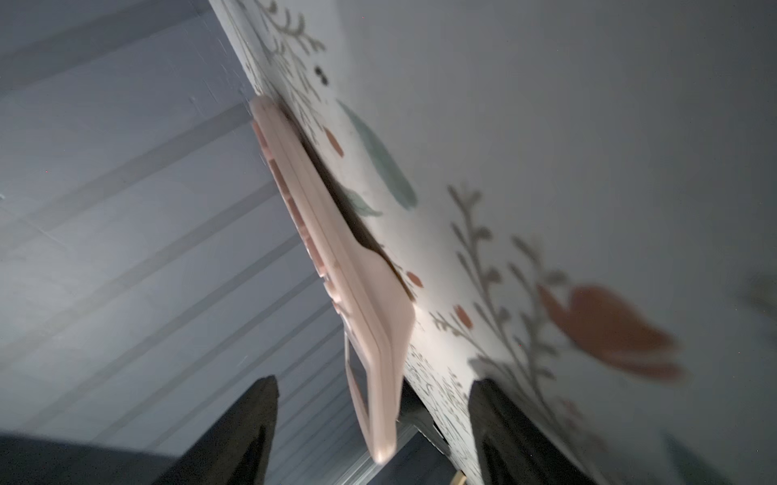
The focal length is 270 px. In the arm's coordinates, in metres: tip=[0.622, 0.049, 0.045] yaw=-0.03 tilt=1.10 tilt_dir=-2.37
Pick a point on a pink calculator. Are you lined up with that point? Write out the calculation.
Pink calculator: at (366, 336)
Going straight down, the gripper lands at: (381, 390)
Gap right in the image ≈ -0.017 m
Gap up in the image ≈ 0.003 m
Image right, in the arm's axes = (cos(yaw), sin(yaw)) = (cos(-0.03), sin(-0.03)) = (1.000, -0.030)
Image up, in the arm's axes = (-sin(yaw), cos(yaw)) = (0.030, 1.000)
Move = gap right × image right + gap up × image up = -0.017 × (1.000, -0.030) + 0.003 × (0.030, 1.000) = (-0.017, 0.004) m
New position = tip + move = (0.622, 0.049) + (-0.017, 0.004) = (0.605, 0.053) m
Distance to move = √((-0.017)² + 0.004²) = 0.017 m
Lined up (within 0.02 m)? 0.017 < 0.02, so yes
